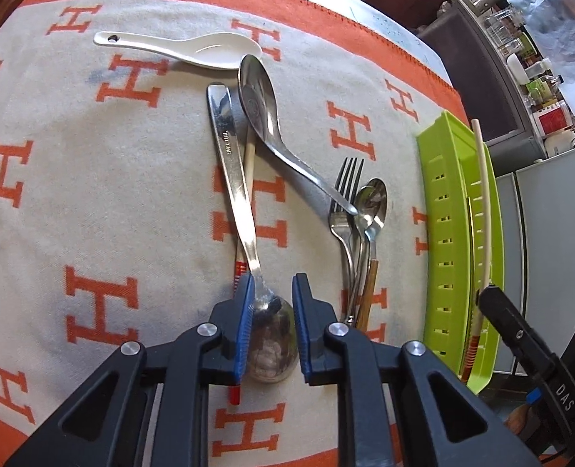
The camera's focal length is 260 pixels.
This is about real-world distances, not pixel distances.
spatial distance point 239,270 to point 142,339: 7 cm
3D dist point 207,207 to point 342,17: 29 cm
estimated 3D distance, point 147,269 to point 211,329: 7 cm
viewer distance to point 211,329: 8 cm
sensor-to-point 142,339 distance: 12 cm
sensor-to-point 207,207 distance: 14 cm
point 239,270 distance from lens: 14 cm
